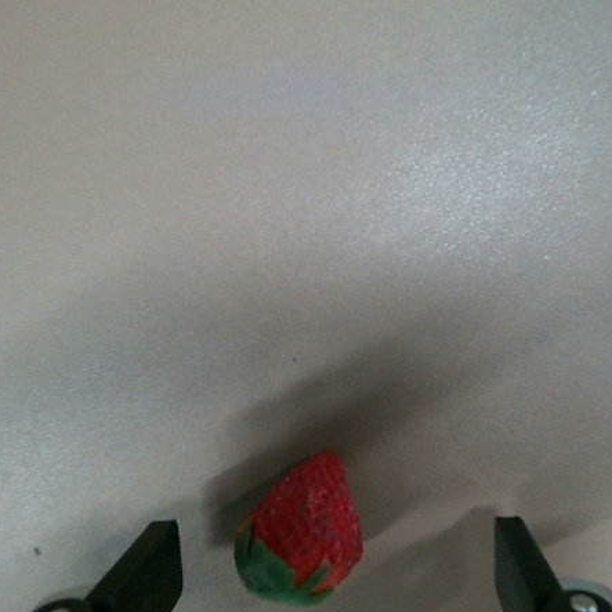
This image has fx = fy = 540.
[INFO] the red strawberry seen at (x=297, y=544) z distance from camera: 13 cm
